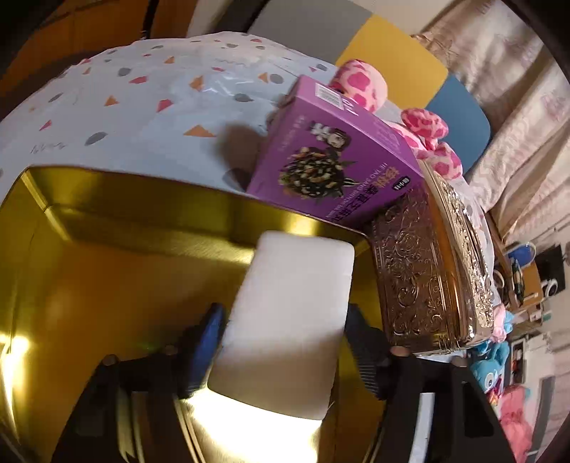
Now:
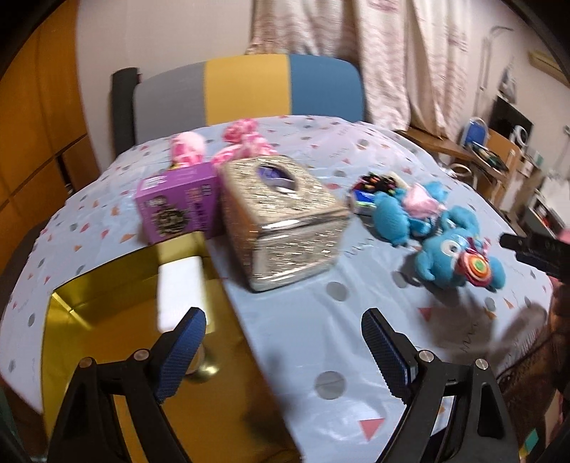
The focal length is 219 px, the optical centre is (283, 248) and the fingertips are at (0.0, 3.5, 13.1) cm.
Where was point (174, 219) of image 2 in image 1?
[323, 178]
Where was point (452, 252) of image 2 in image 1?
[488, 385]
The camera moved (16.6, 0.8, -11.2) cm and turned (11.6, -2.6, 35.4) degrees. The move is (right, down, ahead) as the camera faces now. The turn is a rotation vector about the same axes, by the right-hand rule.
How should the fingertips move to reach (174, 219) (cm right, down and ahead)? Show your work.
Match in image 1: (323, 178)
Lens distortion: too large to triangulate
Depth: about 27.9 cm
Right of the camera: about -15.3 cm
Down from the camera: about -4.1 cm
Offset = (right, down, depth) - fingertips = (-15.3, -4.1, 27.9) - (0.0, 3.5, 13.1) = (-15.3, -7.6, 14.8) cm
Between the fingers? no
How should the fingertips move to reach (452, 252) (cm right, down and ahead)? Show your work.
Match in image 1: (488, 385)
Lens distortion: too large to triangulate
Depth: about 24.2 cm
Right of the camera: about 24.1 cm
Down from the camera: about 0.5 cm
Offset = (right, down, depth) - fingertips = (24.1, 0.5, 24.2) - (0.0, 3.5, 13.1) = (24.1, -3.0, 11.1) cm
Between the fingers? no
